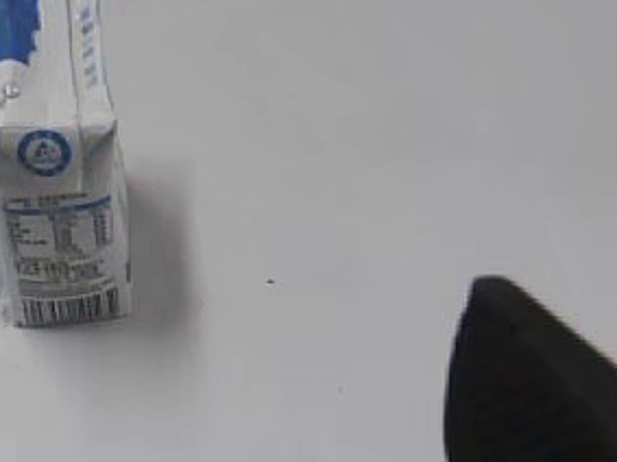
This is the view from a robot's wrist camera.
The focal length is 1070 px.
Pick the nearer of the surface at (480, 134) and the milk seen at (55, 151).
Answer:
The milk seen at (55, 151)
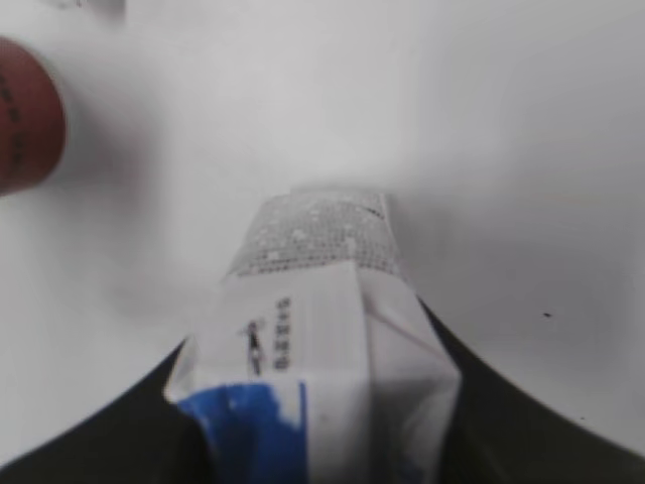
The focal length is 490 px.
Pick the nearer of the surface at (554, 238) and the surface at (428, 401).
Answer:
The surface at (428, 401)
